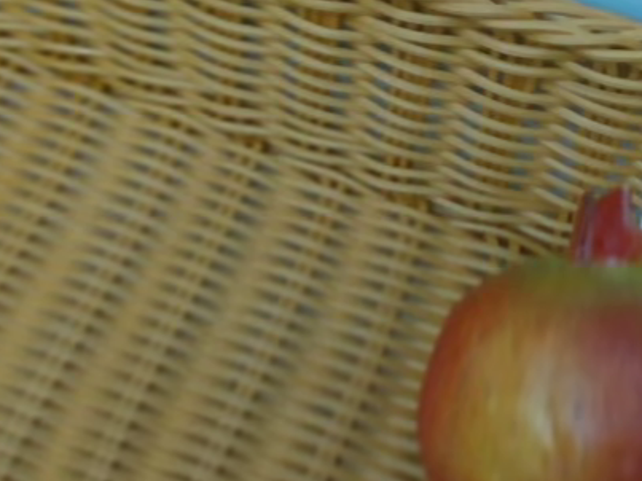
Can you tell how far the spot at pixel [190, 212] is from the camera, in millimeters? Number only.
257
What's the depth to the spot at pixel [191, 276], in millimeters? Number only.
251
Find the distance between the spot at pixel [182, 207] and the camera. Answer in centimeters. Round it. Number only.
26
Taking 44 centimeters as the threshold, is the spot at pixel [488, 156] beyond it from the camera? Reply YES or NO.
NO
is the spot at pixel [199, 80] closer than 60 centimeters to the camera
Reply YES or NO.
YES
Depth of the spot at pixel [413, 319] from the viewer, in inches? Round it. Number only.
10
